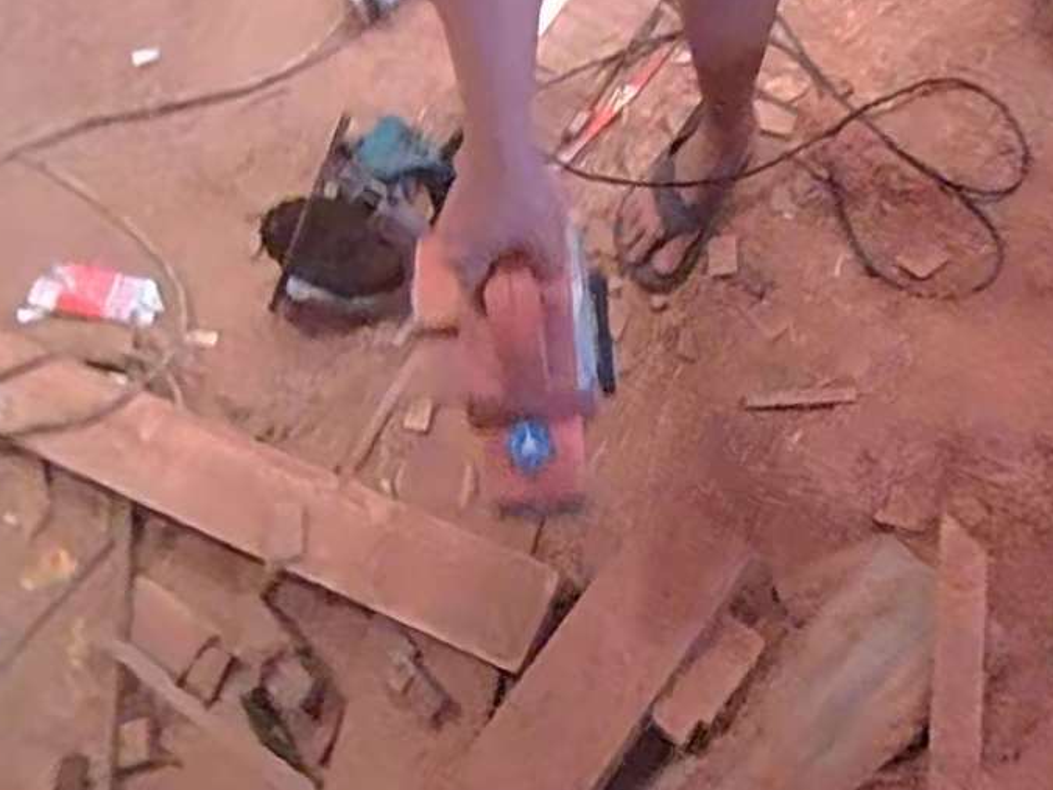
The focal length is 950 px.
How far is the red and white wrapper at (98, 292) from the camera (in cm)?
119.6
